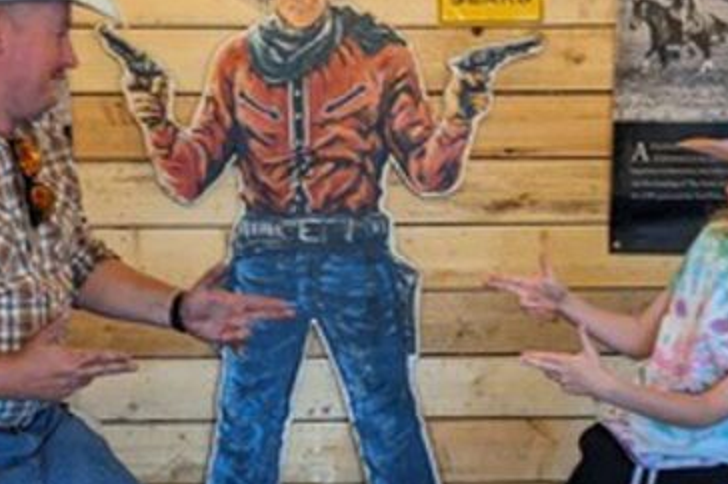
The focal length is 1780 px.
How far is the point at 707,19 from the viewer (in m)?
3.81

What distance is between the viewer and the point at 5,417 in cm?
272

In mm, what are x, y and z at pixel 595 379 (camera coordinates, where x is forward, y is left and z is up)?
(2691, -350, -208)

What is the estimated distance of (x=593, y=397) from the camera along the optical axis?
107 inches

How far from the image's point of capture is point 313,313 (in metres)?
3.83

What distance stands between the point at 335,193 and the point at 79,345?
64 cm

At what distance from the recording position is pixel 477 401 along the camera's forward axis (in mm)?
3879

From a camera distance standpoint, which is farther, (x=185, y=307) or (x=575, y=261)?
(x=575, y=261)

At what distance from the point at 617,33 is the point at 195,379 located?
3.84 ft

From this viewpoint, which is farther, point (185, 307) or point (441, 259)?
point (441, 259)

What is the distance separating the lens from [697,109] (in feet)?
12.6

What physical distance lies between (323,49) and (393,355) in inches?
26.4

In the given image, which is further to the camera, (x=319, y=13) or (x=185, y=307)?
(x=319, y=13)

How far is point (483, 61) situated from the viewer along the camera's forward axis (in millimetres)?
3802

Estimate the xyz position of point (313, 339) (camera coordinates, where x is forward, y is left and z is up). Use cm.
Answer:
(385, 11, -21)

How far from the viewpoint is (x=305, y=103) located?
148 inches

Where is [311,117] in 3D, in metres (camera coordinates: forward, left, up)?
(3.78, 0.11, 0.26)

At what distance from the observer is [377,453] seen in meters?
3.87

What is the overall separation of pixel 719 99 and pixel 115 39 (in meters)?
1.29

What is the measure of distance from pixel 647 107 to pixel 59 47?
1.52 m

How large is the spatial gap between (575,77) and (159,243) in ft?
3.14
